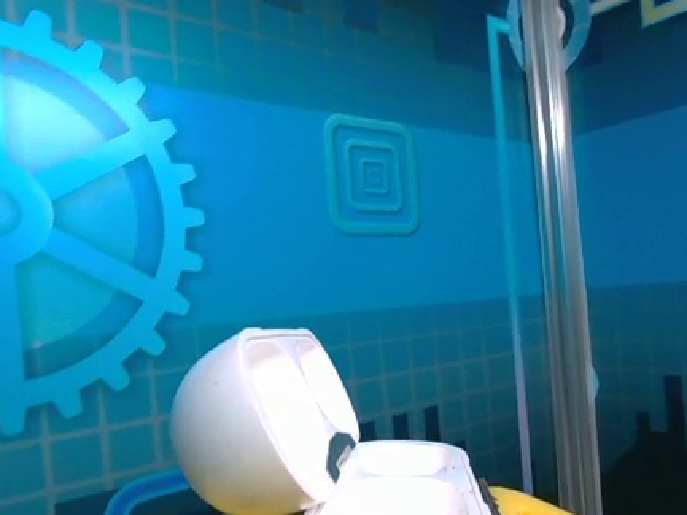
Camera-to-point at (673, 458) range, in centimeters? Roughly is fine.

66 centimeters

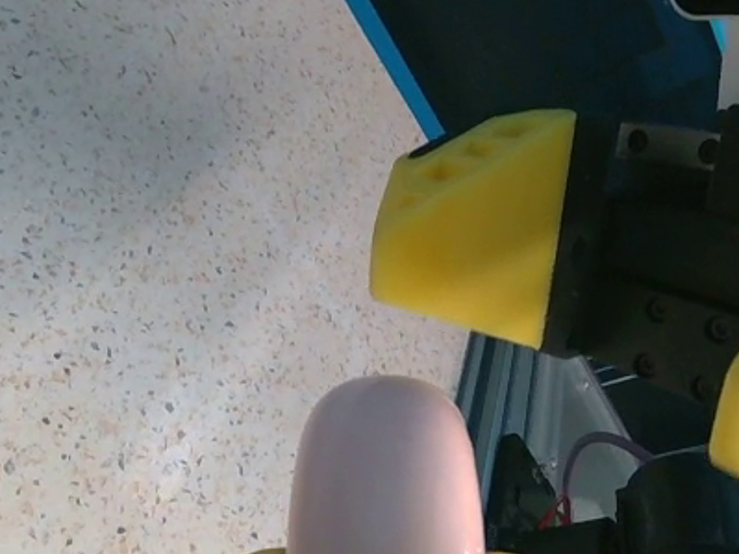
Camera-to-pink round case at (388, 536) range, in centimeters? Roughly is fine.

6 centimeters

